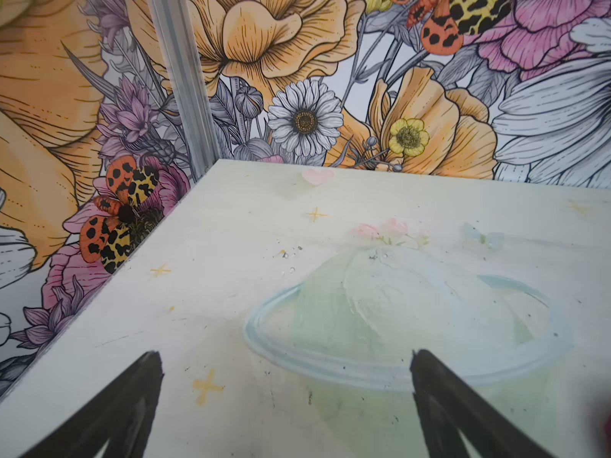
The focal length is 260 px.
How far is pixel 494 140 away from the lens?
39.8 cm

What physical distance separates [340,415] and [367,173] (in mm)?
320

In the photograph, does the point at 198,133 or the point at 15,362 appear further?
the point at 198,133

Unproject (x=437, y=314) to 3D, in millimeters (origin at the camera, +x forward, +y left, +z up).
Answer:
(241, -117, -71)

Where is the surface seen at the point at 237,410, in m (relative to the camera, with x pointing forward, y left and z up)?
(0.185, 0.049, -0.121)

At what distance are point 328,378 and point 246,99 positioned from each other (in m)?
0.405

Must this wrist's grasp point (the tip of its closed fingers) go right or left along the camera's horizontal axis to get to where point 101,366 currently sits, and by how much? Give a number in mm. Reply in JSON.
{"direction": "left", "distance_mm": 161}

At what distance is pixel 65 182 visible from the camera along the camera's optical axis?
25.7 cm

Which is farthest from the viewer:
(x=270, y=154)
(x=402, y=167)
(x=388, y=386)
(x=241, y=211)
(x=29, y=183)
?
(x=270, y=154)

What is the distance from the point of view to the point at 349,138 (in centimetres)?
43.7

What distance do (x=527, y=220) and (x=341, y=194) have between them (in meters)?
0.224

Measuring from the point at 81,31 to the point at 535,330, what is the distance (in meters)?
0.510

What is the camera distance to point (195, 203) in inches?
14.44

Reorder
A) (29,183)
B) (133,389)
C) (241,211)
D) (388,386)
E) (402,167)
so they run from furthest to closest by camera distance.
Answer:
(402,167) → (241,211) → (29,183) → (388,386) → (133,389)

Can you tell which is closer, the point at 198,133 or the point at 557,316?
the point at 557,316

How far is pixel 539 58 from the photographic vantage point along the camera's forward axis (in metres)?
0.332

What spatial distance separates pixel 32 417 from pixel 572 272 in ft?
1.577

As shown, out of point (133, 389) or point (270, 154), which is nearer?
point (133, 389)

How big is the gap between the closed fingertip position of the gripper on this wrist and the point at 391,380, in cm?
14.0

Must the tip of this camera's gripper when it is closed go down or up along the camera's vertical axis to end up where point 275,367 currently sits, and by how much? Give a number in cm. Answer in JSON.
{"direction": "down", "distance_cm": 5.4}

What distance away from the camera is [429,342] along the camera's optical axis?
223 millimetres

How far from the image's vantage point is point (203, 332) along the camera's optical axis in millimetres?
226

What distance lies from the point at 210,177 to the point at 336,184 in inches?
8.19

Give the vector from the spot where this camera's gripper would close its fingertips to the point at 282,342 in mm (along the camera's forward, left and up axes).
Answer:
(126, 13, -42)

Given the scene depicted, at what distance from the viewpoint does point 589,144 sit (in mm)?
379

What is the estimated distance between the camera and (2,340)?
0.223 meters

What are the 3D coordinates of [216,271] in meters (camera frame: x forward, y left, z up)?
(0.276, 0.098, -0.042)
